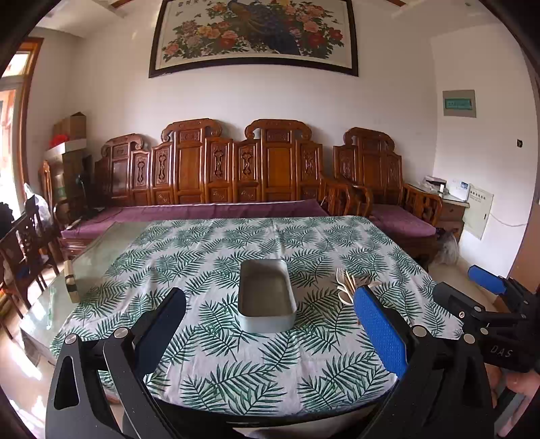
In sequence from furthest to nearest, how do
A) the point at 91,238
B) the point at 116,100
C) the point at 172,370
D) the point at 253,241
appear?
the point at 116,100 → the point at 91,238 → the point at 253,241 → the point at 172,370

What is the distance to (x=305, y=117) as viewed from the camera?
1.485 m

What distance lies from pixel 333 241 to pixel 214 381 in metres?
0.644

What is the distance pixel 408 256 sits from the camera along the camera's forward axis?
668 millimetres

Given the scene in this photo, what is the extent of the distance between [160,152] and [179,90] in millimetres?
551

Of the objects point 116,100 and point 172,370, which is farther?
point 116,100

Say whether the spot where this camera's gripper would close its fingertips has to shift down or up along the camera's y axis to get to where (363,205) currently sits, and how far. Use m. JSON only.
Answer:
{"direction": "up", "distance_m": 0.184}

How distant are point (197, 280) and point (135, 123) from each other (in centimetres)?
167.2

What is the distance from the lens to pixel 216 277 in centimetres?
57.2

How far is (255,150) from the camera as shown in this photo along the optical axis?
1516mm

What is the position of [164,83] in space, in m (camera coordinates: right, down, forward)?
(-0.892, -1.239, 1.268)

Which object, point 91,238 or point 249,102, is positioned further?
point 249,102

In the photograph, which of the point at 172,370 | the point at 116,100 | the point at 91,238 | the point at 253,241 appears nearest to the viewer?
the point at 172,370

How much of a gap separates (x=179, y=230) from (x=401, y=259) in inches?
35.68

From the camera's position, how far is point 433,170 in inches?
65.67

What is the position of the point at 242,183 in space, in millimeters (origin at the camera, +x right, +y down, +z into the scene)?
(-206, -351, 1555)

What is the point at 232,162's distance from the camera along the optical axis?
1.520 m

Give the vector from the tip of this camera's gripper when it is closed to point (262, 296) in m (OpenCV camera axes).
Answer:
(-0.017, 0.133, 0.376)

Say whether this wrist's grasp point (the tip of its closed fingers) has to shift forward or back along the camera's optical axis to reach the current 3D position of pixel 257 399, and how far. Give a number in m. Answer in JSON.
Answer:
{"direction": "forward", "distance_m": 0.129}

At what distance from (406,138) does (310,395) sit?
6.994ft

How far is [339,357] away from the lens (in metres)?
0.336

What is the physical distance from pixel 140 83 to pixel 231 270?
1.861m

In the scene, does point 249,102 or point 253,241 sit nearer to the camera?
point 253,241

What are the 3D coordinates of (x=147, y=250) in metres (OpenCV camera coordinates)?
(-0.456, 0.077, 0.681)

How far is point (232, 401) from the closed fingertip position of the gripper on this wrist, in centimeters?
28.5

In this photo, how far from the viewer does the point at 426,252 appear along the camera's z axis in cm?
118.7

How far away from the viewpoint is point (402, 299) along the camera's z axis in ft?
1.528
